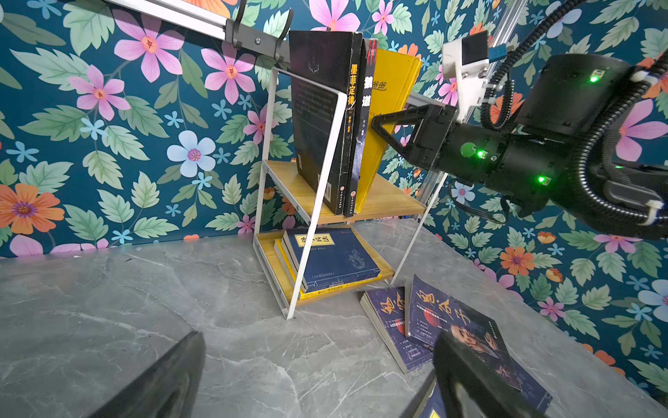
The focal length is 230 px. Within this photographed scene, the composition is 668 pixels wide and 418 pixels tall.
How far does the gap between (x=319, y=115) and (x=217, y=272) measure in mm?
352

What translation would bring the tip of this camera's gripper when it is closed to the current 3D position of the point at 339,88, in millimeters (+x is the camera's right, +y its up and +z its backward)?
(22, 182, -173)

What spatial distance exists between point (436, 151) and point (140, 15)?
0.450 metres

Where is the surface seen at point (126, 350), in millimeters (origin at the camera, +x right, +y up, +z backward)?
(-266, -179, -320)

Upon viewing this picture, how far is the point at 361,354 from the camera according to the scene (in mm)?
409

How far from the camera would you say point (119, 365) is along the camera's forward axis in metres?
0.304

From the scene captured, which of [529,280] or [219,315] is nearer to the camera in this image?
[219,315]

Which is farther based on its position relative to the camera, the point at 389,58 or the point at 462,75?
the point at 389,58

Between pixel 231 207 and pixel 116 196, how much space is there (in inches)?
8.37

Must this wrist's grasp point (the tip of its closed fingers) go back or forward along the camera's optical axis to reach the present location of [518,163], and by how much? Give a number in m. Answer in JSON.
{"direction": "forward", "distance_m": 0.135}

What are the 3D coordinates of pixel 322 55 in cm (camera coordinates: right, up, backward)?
(0.2, 17.3, -27.7)

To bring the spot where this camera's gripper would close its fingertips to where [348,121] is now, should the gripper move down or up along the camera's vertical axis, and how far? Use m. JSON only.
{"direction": "up", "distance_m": 0.151}

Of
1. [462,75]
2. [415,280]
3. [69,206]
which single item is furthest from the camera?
[415,280]

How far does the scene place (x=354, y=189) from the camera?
0.332 metres

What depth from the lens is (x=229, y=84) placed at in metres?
0.446

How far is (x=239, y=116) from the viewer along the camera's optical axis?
0.484 metres

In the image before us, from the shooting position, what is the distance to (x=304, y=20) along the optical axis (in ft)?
1.489

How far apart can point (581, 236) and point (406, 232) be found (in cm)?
45.2

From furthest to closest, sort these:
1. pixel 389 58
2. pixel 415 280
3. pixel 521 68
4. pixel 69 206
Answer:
pixel 521 68 > pixel 415 280 > pixel 69 206 > pixel 389 58

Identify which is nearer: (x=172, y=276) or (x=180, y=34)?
(x=180, y=34)

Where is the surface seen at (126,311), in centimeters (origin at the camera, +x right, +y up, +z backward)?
(-30.1, -14.6, -36.2)

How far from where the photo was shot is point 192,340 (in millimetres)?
86

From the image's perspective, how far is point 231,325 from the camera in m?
0.390

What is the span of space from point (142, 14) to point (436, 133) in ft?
1.446

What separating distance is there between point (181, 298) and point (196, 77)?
0.364 m

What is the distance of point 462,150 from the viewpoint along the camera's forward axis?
0.828ft

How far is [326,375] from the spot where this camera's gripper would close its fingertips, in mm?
326
